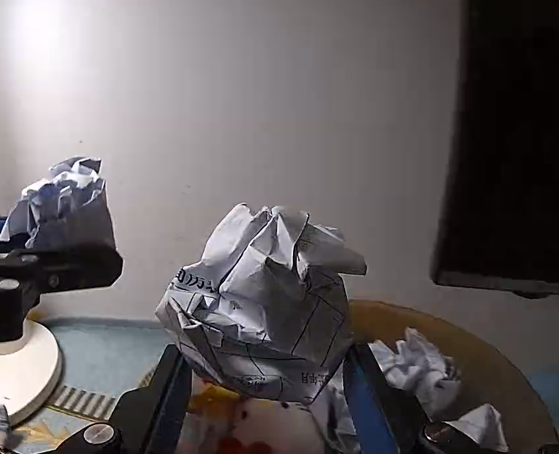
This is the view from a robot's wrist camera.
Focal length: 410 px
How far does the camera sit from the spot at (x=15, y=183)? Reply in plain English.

Somewhere near 338mm.

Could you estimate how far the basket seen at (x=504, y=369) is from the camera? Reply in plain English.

Looks like 255mm.

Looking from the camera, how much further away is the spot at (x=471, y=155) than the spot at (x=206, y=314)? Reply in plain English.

Depth difference is 77mm.

